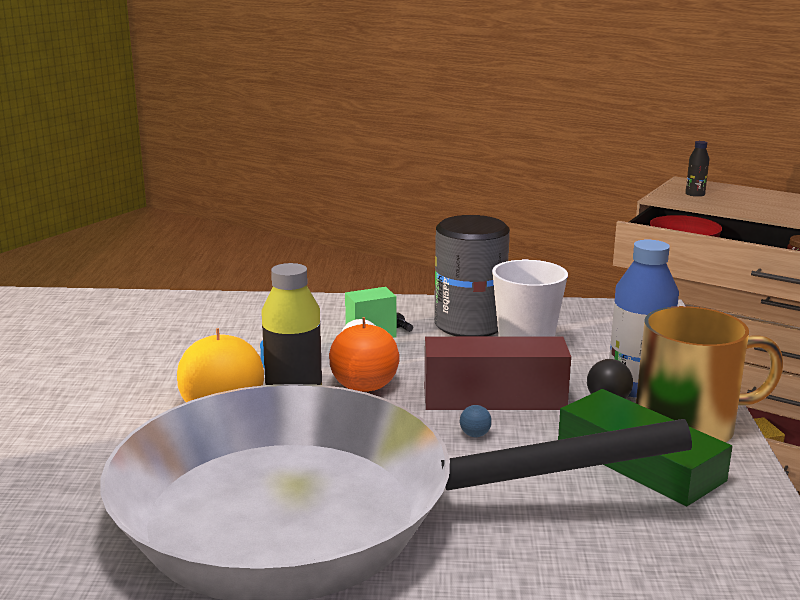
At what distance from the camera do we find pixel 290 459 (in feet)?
2.513

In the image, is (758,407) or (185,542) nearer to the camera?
(185,542)

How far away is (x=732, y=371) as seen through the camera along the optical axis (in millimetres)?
774

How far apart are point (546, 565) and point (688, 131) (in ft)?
8.722

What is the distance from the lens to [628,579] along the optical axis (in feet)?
2.089

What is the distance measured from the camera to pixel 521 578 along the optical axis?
2.091 ft

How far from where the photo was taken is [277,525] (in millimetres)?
684

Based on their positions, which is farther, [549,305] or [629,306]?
[549,305]

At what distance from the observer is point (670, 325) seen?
837 millimetres

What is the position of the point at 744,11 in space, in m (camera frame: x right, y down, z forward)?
(1.013, -0.849, 2.883)

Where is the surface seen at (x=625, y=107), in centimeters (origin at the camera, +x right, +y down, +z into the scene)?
(72.8, -62.2, 316.6)

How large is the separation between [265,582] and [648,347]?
0.372 metres

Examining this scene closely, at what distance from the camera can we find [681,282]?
244.7 cm

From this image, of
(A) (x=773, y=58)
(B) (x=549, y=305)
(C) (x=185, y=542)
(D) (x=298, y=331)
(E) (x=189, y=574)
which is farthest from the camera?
(A) (x=773, y=58)

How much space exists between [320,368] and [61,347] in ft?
0.944

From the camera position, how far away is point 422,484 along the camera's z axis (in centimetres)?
70.5

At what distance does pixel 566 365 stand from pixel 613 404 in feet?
0.195
